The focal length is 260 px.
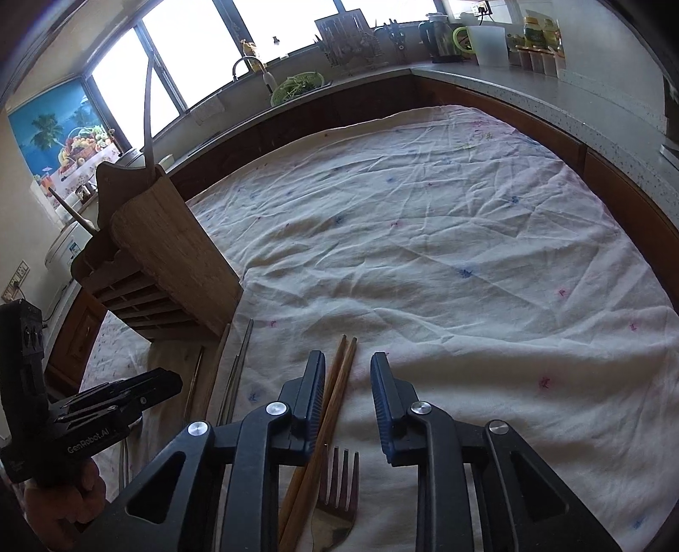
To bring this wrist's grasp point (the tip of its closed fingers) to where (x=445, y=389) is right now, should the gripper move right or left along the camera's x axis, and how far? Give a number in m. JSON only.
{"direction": "right", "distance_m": 0.052}

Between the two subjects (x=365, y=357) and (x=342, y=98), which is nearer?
(x=365, y=357)

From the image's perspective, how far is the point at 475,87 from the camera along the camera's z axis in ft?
1.277

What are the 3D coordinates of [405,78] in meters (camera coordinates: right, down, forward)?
(0.250, -0.873, 0.789)

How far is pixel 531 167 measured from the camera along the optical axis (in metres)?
0.207

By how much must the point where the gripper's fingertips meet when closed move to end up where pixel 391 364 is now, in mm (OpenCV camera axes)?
(26, 5, 16)

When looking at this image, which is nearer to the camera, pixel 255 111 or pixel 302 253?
pixel 302 253

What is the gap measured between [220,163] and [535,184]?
4.222 feet

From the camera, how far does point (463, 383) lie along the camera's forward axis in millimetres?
123

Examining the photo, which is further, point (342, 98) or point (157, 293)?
point (342, 98)

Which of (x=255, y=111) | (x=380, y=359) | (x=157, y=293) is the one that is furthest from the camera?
(x=255, y=111)

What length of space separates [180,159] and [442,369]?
1735 millimetres

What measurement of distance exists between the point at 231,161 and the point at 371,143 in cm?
100.2

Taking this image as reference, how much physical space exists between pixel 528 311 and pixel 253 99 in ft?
5.747

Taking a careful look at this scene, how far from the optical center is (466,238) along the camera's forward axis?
183 mm

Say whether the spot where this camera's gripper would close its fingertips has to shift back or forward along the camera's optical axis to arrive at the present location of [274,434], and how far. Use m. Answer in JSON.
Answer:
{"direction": "back", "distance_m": 0.062}

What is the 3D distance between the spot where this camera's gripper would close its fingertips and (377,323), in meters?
0.045

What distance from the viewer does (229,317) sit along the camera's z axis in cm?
21.3

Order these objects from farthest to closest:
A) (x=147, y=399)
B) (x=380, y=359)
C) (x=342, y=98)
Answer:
1. (x=342, y=98)
2. (x=147, y=399)
3. (x=380, y=359)

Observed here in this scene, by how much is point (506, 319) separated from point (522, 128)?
408mm

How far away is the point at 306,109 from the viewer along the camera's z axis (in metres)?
0.904

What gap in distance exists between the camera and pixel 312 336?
0.178m

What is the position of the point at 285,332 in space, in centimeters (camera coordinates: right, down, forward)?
(-4.3, 3.0, 18.8)

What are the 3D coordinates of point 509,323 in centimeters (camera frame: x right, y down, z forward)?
(9.7, 1.9, 13.1)

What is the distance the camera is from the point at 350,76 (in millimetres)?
970

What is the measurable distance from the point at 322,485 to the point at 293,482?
0.017 meters

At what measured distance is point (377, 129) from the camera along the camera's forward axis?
0.369 meters
